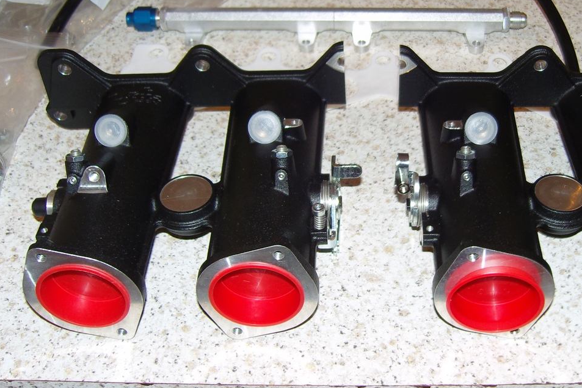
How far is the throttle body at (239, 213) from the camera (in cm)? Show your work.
Endpoints: (31, 204), (342, 204)
True size ≈ 18.4 cm
Size in the image = 342 - 31 = 311 px
Focal length ≈ 770 px
Depth = focal length · true size / size in the image = 770 · 18.4 / 311 = 45.6 cm
